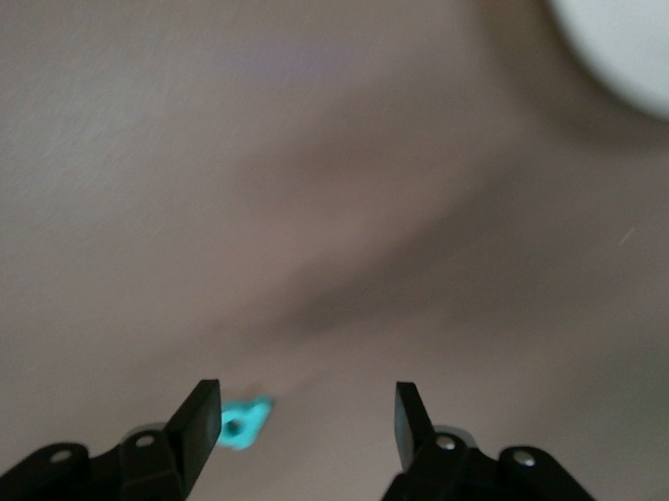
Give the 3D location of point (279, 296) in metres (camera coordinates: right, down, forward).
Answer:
(-0.030, 0.023, 0.209)

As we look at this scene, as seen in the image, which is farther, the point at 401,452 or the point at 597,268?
the point at 597,268

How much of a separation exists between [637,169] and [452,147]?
0.10 metres

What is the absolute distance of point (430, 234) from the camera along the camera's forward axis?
0.21 meters

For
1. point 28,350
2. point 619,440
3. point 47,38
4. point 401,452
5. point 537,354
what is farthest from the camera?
point 619,440

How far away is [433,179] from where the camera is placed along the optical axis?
0.652ft

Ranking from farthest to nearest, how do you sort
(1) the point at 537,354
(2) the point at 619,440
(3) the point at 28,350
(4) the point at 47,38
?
(2) the point at 619,440
(1) the point at 537,354
(3) the point at 28,350
(4) the point at 47,38

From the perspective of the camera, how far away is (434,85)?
0.19 m

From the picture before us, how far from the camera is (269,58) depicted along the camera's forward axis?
17.6 cm

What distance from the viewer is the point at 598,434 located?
0.26 metres

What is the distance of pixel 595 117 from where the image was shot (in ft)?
0.65

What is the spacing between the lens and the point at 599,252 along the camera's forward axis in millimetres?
219

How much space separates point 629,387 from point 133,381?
11.55 inches

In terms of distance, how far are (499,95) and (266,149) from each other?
0.369 ft

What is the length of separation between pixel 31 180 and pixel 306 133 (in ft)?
0.41

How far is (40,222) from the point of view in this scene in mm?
186

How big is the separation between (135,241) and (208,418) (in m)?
0.10

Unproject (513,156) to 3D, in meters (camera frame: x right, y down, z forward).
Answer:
(0.087, -0.048, 0.199)

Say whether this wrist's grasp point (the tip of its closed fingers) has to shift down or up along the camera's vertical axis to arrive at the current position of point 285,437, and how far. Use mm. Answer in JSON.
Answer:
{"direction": "down", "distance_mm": 49}

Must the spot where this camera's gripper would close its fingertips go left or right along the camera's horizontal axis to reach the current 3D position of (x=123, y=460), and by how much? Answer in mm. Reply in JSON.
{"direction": "left", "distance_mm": 45}

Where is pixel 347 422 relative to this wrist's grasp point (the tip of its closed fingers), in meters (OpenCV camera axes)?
(0.017, 0.040, 0.072)

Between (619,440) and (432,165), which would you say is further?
(619,440)

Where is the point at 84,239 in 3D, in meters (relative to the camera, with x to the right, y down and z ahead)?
(-0.120, -0.006, 0.190)

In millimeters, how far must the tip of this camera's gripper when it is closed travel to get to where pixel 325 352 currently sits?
57

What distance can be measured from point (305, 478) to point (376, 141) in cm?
20.2

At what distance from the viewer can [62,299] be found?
197 millimetres

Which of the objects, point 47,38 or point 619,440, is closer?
point 47,38
